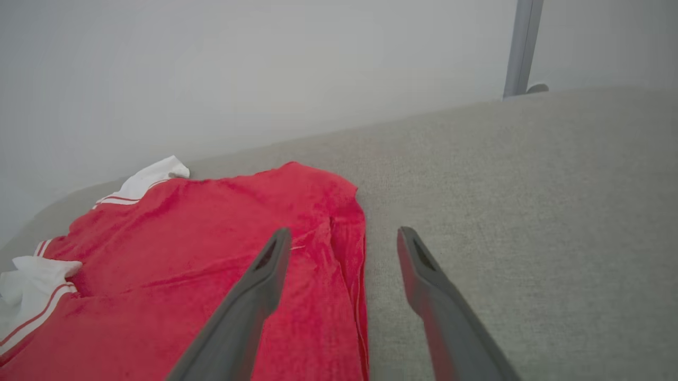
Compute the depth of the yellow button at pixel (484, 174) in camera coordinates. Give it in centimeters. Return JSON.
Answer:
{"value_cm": null}
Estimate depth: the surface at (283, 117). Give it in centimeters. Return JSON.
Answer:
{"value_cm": 56.4}
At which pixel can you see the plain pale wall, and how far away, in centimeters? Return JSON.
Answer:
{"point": [211, 80], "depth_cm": 51.3}
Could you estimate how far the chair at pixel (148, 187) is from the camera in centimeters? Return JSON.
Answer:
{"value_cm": null}
